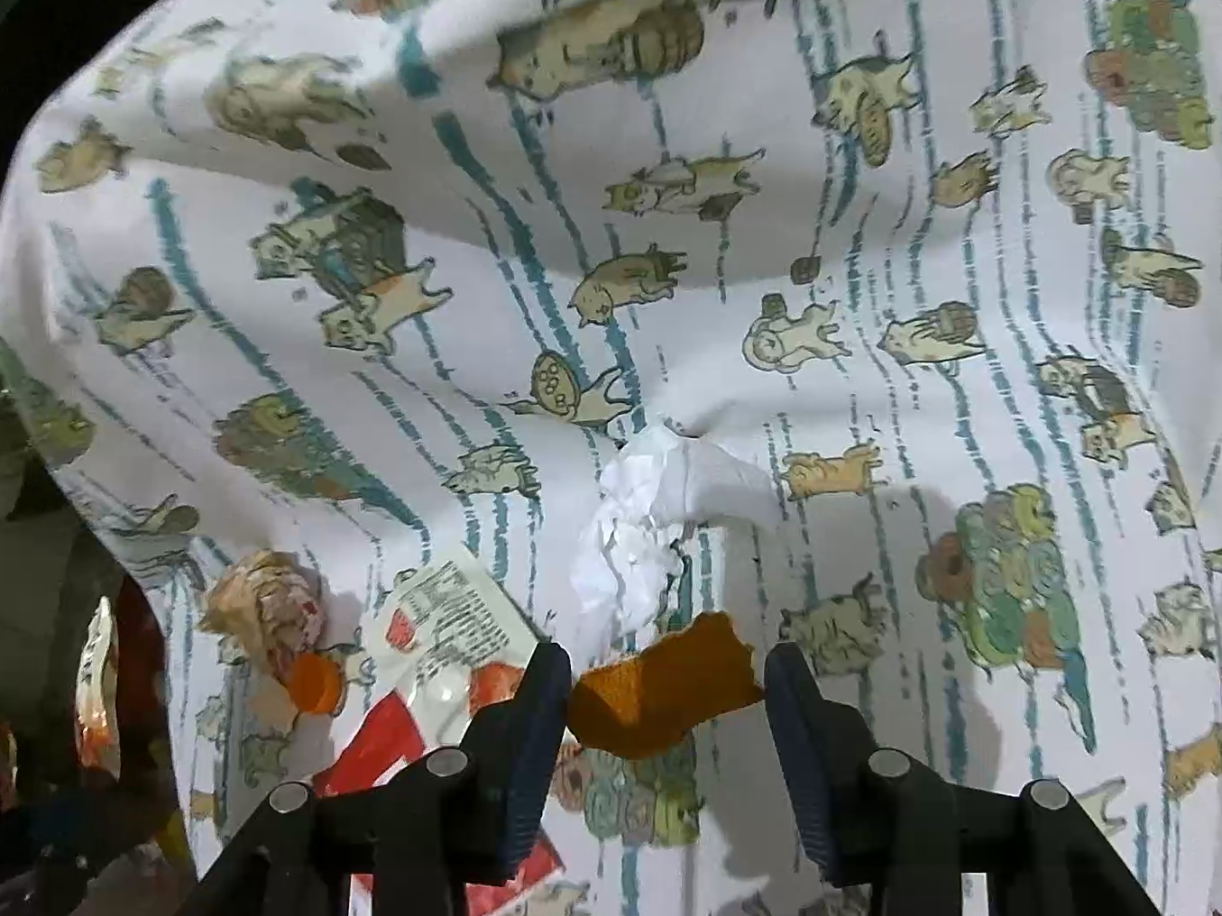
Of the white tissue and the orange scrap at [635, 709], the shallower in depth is the orange scrap.
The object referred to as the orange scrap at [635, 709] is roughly 41 mm long.
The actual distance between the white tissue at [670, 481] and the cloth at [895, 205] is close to 135 mm.
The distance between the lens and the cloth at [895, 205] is 167 mm.
